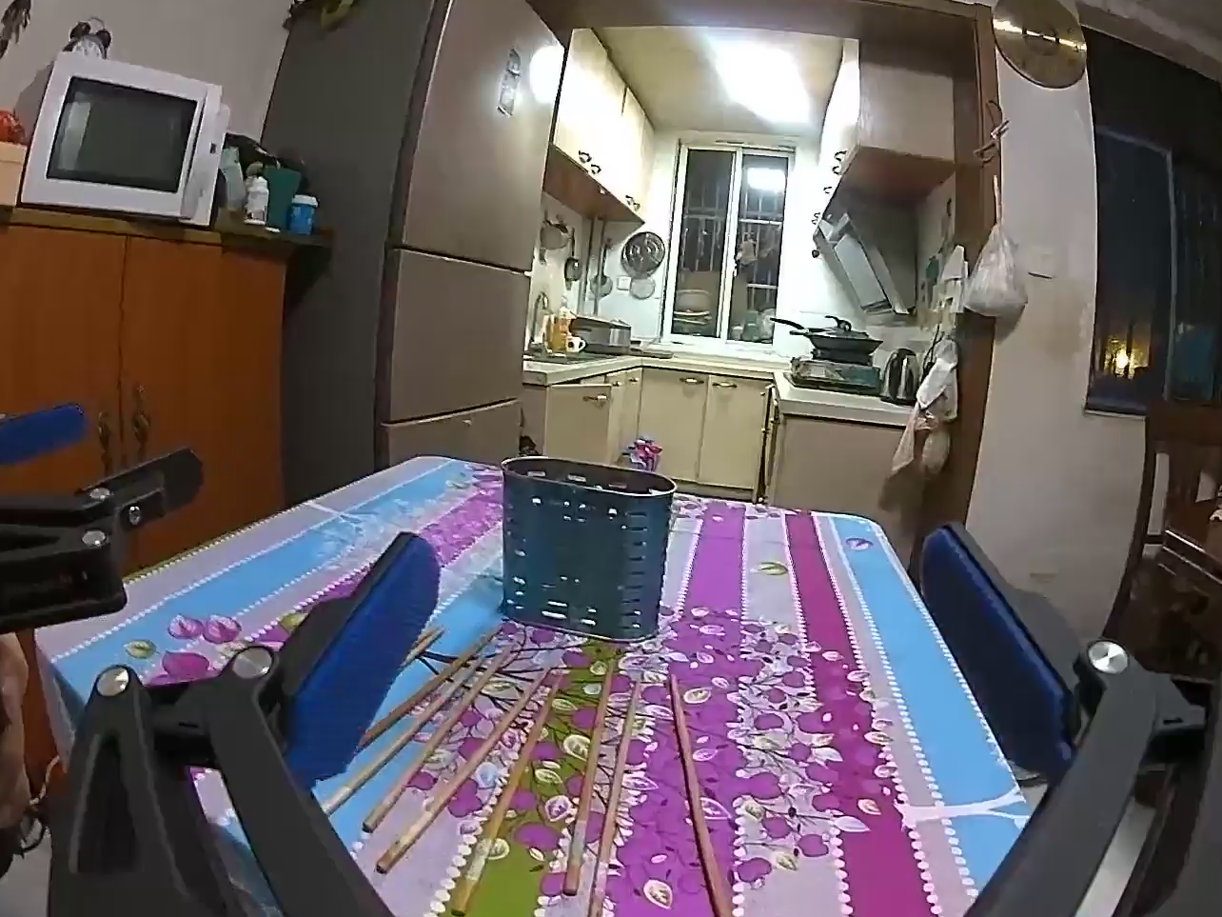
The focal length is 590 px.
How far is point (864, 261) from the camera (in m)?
2.63
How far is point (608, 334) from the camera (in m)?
3.29
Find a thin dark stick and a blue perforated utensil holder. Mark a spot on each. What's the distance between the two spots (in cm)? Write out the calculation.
Thin dark stick: pixel (679, 722), depth ≈ 35.7 cm
Blue perforated utensil holder: pixel (584, 528), depth ≈ 45.9 cm
Offset in the image plane ≈ 14.1 cm
Depth offset = 45.9 - 35.7 = 10.2 cm
Total distance = sqrt(offset in the image plane^2 + depth offset^2) = sqrt(14.1^2 + 10.2^2) = 17.4 cm
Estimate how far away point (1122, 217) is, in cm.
144.9
